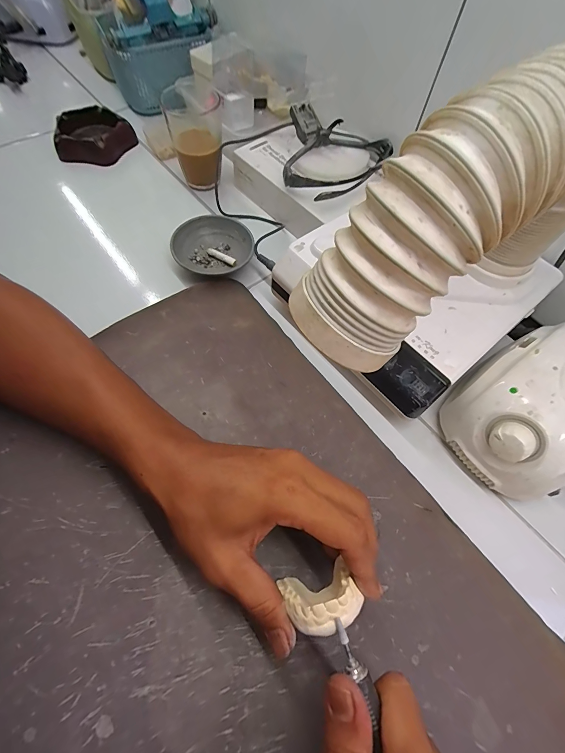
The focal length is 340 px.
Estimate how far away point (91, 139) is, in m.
0.463
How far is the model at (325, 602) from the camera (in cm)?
21.5
